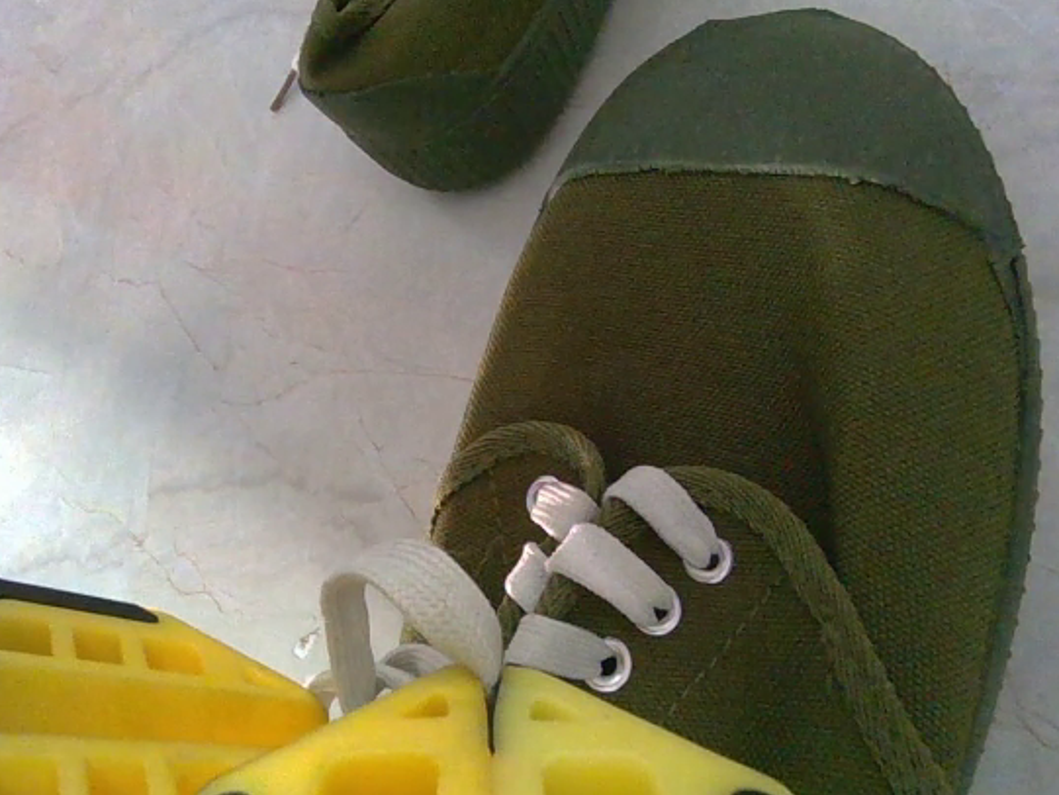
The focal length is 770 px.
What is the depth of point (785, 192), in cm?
13.5
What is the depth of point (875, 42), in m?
0.138
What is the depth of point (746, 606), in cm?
12.0
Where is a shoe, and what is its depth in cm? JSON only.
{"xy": [445, 55], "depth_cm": 18.0}
